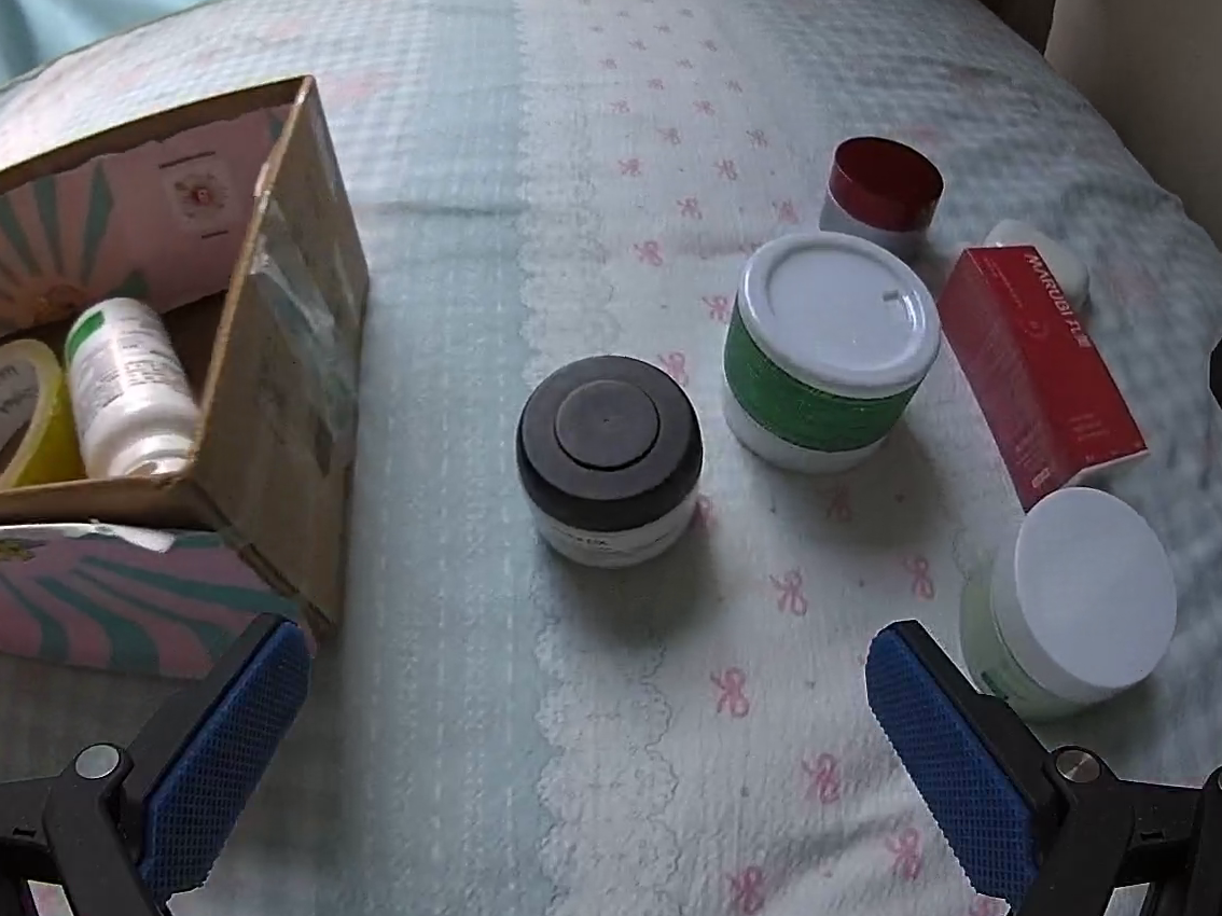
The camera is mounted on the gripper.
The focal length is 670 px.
width of the black-lidded jar seen at (611, 448) (centimeters) = 5.1
the red carton seen at (1042, 385) or the cardboard box seen at (210, 209) farther away = cardboard box
the cardboard box seen at (210, 209)–the black-lidded jar seen at (611, 448) distance (centimeters) = 19.5
